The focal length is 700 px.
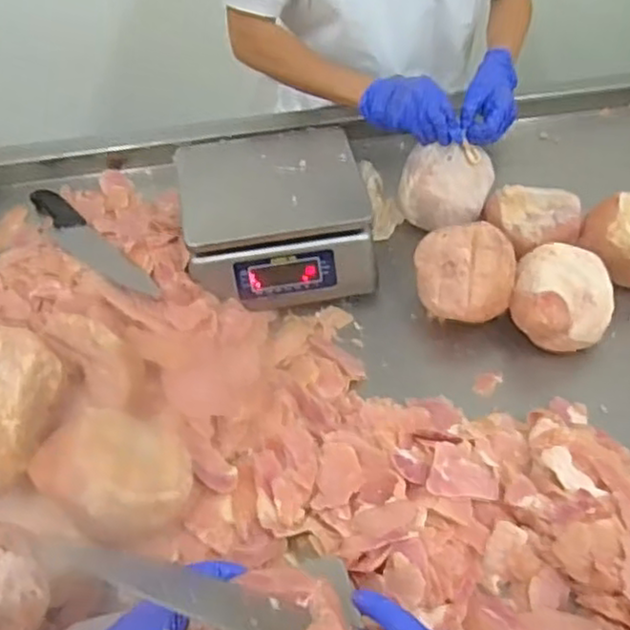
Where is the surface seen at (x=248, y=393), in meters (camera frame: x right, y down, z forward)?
(-0.069, 0.090, 0.778)

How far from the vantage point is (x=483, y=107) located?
0.924m

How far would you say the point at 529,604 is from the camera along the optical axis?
60.8cm

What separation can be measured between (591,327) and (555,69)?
108.6cm

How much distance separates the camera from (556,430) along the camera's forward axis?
27.93 inches

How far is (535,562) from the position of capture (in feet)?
2.076

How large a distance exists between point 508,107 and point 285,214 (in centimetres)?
32.8

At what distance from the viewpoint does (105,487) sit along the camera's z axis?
0.597 metres

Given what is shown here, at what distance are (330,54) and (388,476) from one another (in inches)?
24.94

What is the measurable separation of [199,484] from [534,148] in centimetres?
74.7

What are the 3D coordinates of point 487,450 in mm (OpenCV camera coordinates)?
(187, 146, 728)

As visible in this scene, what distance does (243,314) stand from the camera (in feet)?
2.781

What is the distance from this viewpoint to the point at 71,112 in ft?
6.106

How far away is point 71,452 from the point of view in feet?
1.973

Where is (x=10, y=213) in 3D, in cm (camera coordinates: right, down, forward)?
(-42.4, -13.9, 103.9)

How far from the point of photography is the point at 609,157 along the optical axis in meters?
1.069

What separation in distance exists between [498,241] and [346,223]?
18.7 centimetres

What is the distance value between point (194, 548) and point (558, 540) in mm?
349
